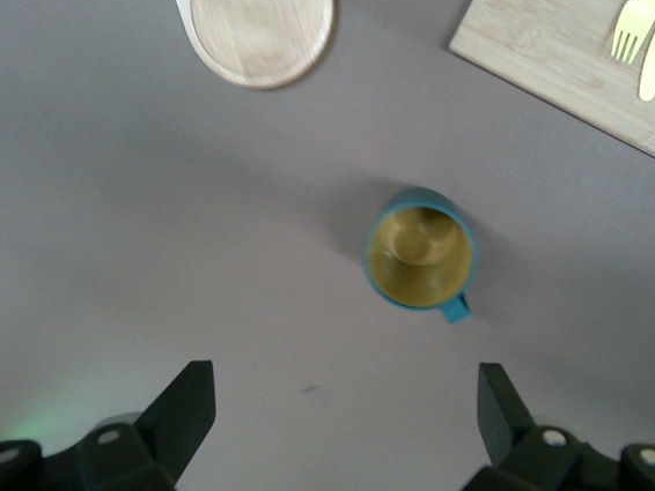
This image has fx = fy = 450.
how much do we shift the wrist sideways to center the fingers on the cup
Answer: right by 54mm
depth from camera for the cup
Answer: 423mm
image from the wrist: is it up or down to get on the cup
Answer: up
